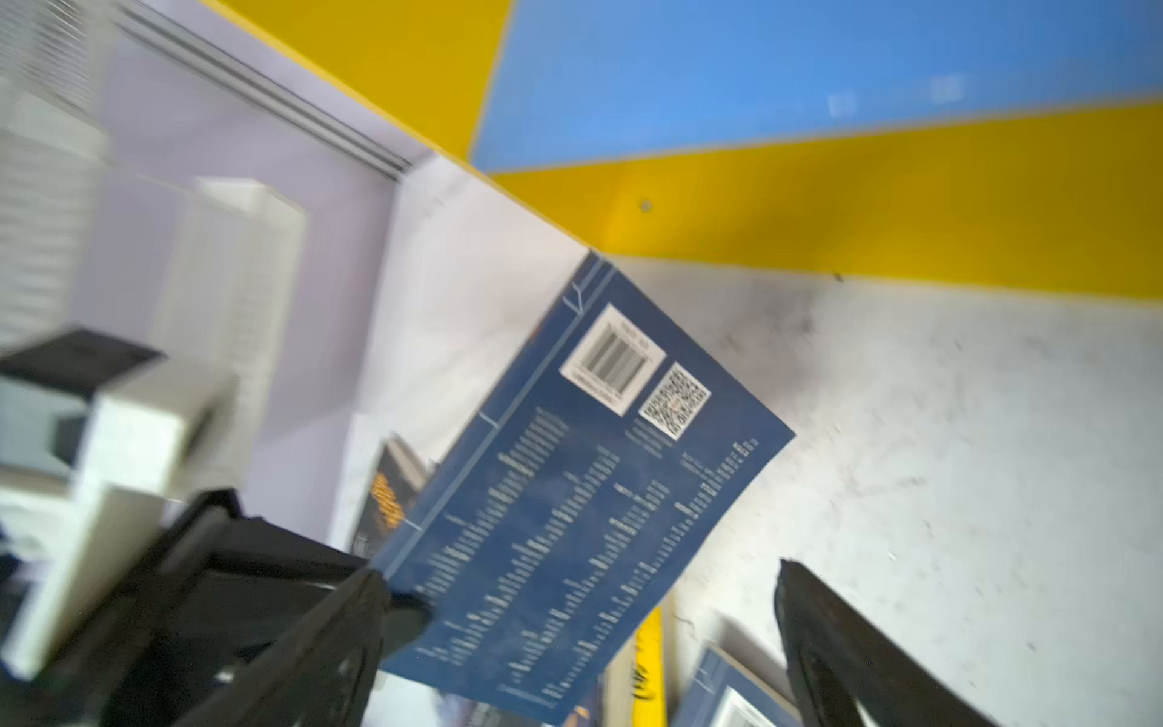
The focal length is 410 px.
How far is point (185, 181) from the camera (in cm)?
51.9
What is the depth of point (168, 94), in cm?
50.7
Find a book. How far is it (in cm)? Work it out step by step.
Location: (615, 440)
Endpoints: (420, 681), (694, 341)
Size in the image = √((694 − 420)² + (681 − 341)²) = 437 px
Physical size ≈ 17.7 cm
Depth = focal length × physical size / size in the image = 410 × 17.7 / 437 = 16.6 cm
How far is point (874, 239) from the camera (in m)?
0.21
